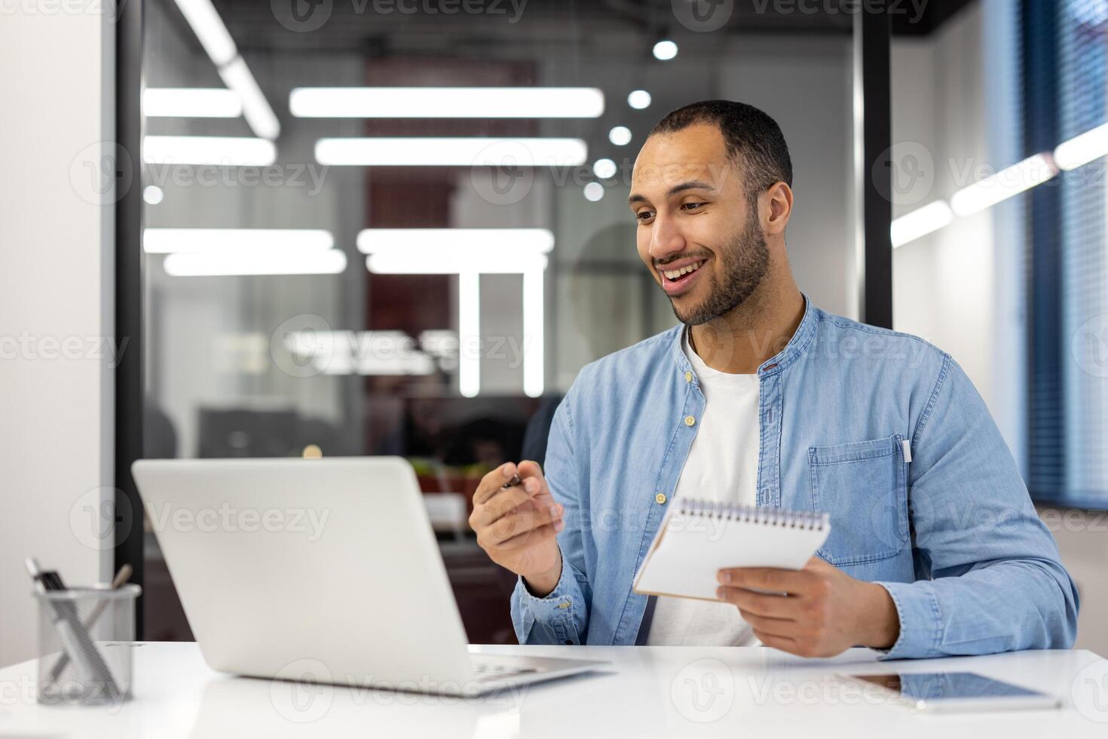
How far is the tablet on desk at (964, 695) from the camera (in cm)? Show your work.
Edge pixels: (843, 677), (1060, 705)
Actual size ≈ 21.0 cm
Size in the image = √((1060 - 843)² + (705 - 677)²) = 219 px
Focal length ≈ 1010 px
Distance = focal length × actual size / size in the image = 1010 × 21.0 / 219 = 96.8 cm
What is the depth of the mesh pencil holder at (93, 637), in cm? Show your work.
Edge pixels: (86, 587), (86, 705)
Actual size ≈ 11.3 cm
Size in the image = 705 - 587 = 118 px
Distance = focal length × actual size / size in the image = 1010 × 11.3 / 118 = 96.7 cm
